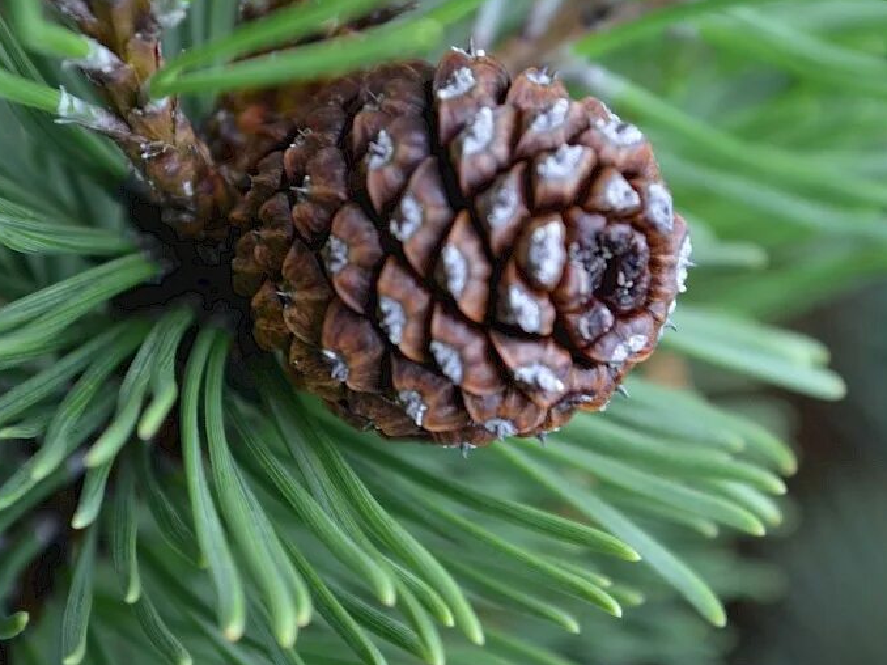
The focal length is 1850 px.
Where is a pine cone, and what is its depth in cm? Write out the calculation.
Location: (457, 250)
Opposite edges: (233, 219), (680, 282)
Apparent size = sqrt((680 - 233)^2 + (282 - 219)^2) = 451 px
Physical size: about 3.6 cm
Distance from the camera = focal length * physical size / apparent size = 1850 * 3.6 / 451 = 14.8 cm
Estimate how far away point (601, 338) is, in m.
0.148
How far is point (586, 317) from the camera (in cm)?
14.7
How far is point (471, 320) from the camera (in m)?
0.147
